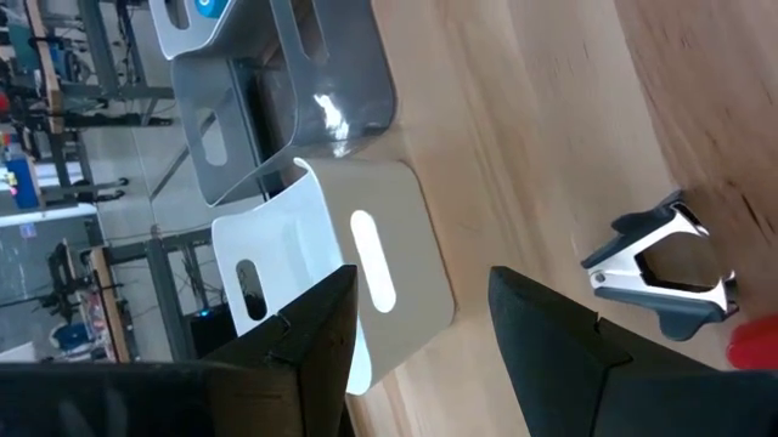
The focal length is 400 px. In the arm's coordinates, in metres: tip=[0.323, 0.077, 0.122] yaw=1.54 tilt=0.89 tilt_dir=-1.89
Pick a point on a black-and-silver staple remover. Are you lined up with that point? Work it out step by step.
Black-and-silver staple remover: pixel (689, 305)
Going straight down, the gripper lands at: (605, 241)
Gap right in the picture: about 0.040 m
Gap up in the picture: about -0.016 m
Picture right, in the arm's axes = (cos(yaw), sin(yaw)) = (cos(1.54), sin(1.54)) = (0.031, 1.000)
Picture up, in the arm's axes = (-sin(yaw), cos(yaw)) = (-1.000, 0.031)
Move = gap right * picture right + gap up * picture up = 0.040 * (0.031, 1.000) + (-0.016) * (-1.000, 0.031) = (0.017, 0.040) m
Goal = tip + move = (0.323, 0.077) + (0.017, 0.040) = (0.340, 0.117) m
Length of the move = sqrt(0.017^2 + 0.040^2) = 0.043 m
Lined up (within 0.02 m)? 0.043 >= 0.02, so no
